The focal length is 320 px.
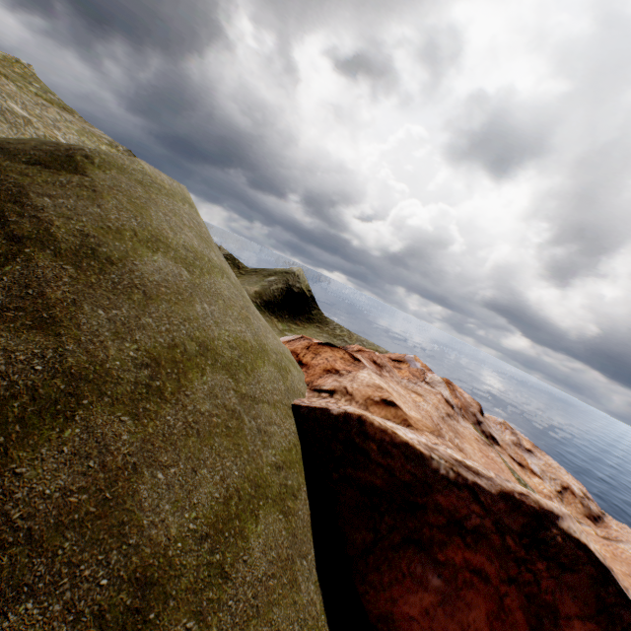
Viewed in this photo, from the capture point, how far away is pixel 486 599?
9555 millimetres

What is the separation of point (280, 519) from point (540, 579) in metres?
8.73

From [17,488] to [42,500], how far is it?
15.1 inches

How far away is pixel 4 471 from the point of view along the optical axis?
4.62 metres

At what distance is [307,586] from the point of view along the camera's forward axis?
26.0ft

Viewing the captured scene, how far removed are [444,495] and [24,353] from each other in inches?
463

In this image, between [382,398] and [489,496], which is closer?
[489,496]

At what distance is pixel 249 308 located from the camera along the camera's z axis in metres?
12.6

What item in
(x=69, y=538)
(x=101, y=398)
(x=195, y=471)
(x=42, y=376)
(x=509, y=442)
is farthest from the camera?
(x=509, y=442)

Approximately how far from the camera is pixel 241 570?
657cm

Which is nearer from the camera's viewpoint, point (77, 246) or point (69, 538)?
point (69, 538)

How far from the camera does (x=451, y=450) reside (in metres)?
11.9

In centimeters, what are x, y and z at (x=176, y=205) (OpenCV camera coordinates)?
(-508, -403, 1157)

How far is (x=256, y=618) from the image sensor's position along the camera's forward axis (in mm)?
6422

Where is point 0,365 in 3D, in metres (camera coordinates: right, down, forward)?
(-5.17, 0.82, 5.18)

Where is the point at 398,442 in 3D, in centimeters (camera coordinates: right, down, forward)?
(284, 432, 1075)

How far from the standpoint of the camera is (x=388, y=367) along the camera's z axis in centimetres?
1930

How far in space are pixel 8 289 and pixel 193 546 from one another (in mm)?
5962

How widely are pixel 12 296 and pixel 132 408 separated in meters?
3.01

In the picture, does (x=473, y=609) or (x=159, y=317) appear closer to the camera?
(x=159, y=317)

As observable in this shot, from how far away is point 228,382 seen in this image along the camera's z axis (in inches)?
341

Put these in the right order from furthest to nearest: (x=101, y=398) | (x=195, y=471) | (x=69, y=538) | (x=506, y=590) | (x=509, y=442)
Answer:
(x=509, y=442), (x=506, y=590), (x=195, y=471), (x=101, y=398), (x=69, y=538)

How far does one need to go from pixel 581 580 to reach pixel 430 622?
4.87m
